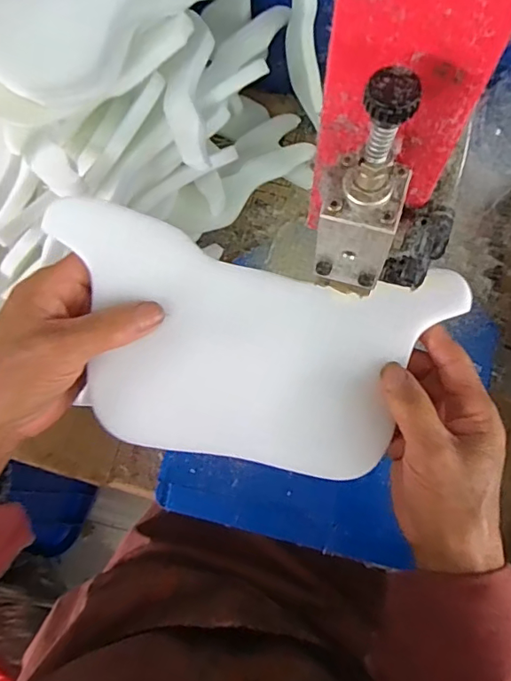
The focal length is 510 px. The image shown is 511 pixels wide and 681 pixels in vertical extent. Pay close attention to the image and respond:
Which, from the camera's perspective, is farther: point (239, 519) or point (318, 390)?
point (239, 519)

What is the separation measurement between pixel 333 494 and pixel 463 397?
20.9cm

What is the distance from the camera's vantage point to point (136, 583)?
515 millimetres

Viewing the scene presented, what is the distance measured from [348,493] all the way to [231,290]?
0.850 ft

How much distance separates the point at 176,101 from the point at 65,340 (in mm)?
238

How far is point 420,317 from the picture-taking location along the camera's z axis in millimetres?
330

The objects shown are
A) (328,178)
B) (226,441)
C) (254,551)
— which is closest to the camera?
(328,178)

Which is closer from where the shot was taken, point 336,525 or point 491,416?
point 491,416

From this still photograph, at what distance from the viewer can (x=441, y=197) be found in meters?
0.26

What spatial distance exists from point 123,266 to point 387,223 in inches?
6.21

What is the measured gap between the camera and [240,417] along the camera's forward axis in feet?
1.06

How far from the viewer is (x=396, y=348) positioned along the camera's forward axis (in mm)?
332

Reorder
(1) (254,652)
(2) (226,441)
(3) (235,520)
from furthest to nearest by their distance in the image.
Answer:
(3) (235,520), (1) (254,652), (2) (226,441)

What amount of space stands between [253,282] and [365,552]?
0.933 ft

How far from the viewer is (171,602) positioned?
0.49 meters

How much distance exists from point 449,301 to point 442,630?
0.20 meters

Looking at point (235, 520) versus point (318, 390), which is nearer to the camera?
point (318, 390)

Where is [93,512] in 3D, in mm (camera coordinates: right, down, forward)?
(-349, 370, 1109)

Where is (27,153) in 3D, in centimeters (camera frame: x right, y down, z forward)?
(-17.5, -14.4, 39.6)

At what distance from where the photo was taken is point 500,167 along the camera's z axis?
493 mm

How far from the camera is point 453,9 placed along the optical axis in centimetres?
16.1

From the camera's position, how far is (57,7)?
1.059 ft

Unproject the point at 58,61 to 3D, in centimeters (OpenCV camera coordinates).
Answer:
(-13.1, -18.6, 34.2)
